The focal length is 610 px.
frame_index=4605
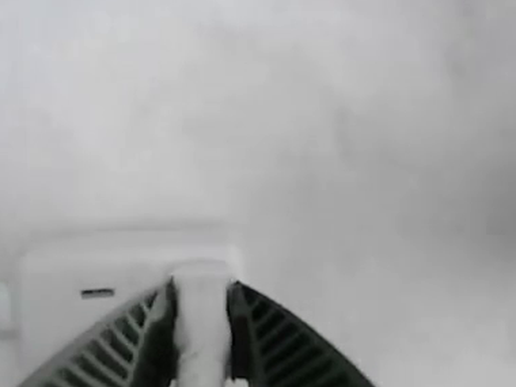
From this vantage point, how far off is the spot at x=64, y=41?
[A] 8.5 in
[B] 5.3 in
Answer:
B
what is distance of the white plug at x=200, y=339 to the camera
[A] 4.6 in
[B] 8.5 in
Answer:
A
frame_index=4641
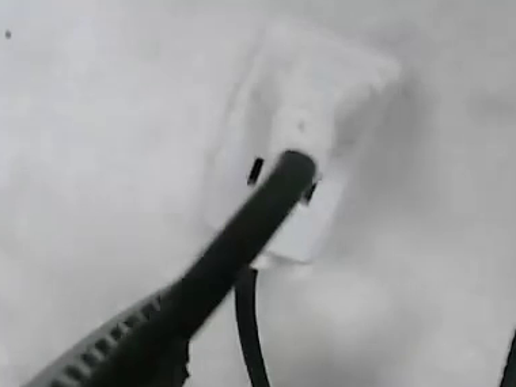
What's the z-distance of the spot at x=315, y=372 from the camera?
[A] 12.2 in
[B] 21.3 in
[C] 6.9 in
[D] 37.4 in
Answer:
C
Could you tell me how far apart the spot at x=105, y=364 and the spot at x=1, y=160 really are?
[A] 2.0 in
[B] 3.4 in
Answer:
B
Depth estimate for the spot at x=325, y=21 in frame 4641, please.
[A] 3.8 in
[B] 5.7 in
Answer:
B
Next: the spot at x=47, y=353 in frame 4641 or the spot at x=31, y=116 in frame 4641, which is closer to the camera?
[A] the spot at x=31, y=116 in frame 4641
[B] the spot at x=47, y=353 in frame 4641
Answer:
A
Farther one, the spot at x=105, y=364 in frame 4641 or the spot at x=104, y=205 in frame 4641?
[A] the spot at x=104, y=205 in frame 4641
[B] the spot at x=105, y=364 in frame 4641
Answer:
A
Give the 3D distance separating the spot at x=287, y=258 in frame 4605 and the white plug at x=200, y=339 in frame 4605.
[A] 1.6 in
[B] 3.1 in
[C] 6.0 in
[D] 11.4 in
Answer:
A
